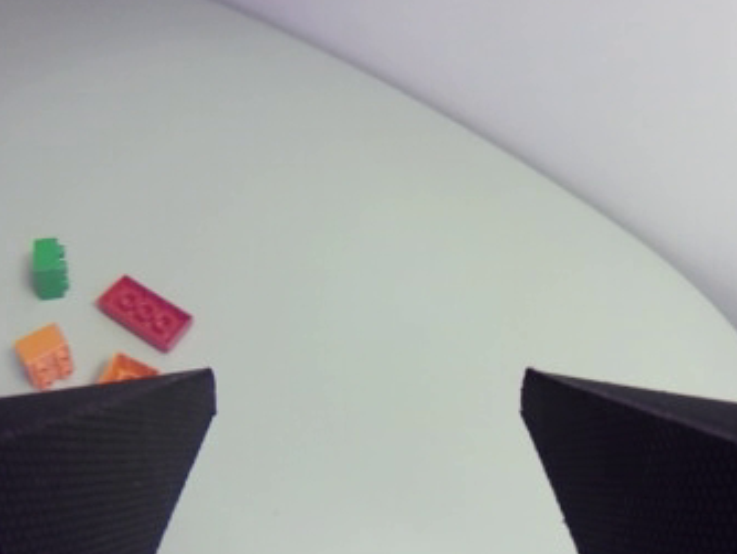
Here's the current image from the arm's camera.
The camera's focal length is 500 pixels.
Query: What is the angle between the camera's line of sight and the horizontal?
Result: approximately 43°
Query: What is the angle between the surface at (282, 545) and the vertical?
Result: approximately 90°
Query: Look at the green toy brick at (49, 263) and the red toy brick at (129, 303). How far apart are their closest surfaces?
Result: approximately 25 millimetres
